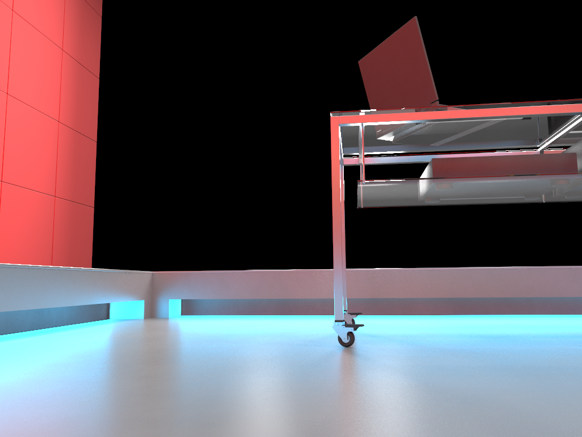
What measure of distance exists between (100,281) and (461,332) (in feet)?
4.97

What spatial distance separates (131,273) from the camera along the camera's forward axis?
2.53m

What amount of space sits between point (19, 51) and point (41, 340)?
6.62ft

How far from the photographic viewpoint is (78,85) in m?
3.57

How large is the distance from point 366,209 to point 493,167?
1.91 metres

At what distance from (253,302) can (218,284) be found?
0.90 feet

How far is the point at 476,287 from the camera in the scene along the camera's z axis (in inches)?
101

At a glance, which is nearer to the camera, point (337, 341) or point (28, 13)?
point (337, 341)

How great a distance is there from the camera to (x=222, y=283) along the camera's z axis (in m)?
2.74

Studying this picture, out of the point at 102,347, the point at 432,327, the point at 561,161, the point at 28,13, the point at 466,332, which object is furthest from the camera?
the point at 28,13

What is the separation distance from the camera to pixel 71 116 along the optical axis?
3.48 meters

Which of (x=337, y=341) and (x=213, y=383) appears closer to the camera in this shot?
(x=213, y=383)

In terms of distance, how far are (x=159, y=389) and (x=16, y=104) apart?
2619 millimetres

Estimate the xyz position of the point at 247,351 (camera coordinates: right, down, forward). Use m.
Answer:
(-0.12, 0.36, 1.35)

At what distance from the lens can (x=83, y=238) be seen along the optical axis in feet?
11.8

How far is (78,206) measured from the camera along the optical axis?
3.53m

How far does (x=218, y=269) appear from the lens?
11.7 ft

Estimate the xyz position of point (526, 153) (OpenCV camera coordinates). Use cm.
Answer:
(90, -25, 193)

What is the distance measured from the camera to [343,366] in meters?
1.10

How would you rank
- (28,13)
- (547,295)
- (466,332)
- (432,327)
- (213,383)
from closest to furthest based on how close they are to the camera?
1. (213,383)
2. (466,332)
3. (432,327)
4. (547,295)
5. (28,13)

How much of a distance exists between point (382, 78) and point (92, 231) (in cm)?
273

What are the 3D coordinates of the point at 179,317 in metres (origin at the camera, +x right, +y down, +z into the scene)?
(-0.62, 0.55, 2.80)

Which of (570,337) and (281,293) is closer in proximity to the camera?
(570,337)
